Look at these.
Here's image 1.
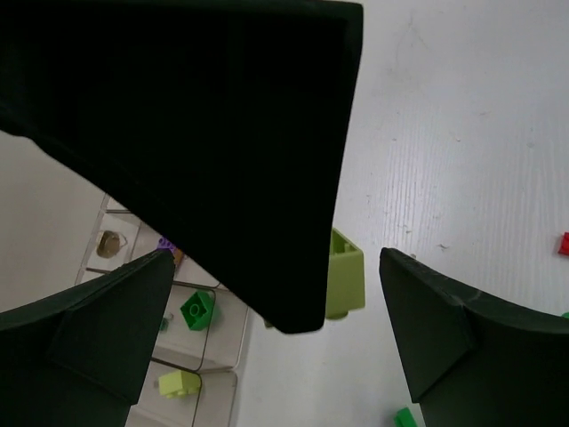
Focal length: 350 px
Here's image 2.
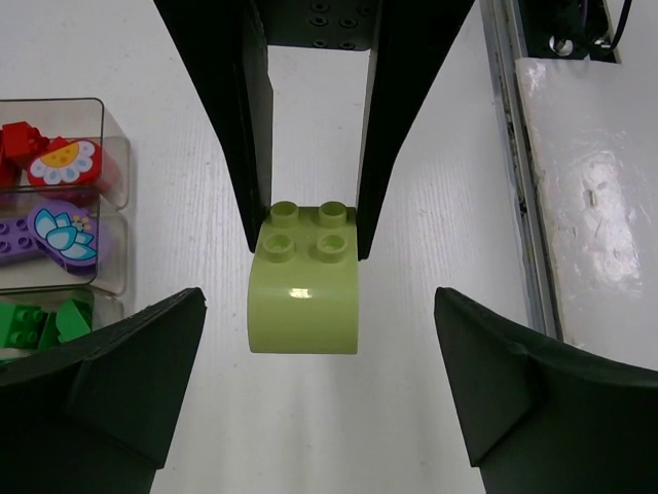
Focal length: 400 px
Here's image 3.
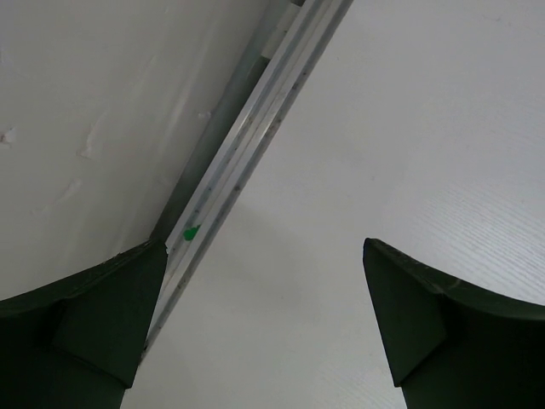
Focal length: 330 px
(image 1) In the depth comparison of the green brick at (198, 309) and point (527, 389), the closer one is point (527, 389).
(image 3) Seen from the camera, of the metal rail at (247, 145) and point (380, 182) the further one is the metal rail at (247, 145).
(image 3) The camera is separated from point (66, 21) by 190 millimeters.
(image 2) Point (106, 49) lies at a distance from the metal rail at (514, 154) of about 447 millimeters.
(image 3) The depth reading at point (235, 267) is 328 millimeters.
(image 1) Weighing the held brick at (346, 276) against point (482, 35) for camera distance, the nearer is the held brick at (346, 276).
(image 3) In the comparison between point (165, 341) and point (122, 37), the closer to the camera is point (122, 37).
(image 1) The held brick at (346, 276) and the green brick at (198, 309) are 318 millimeters apart.
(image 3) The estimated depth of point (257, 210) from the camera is 328 millimeters.
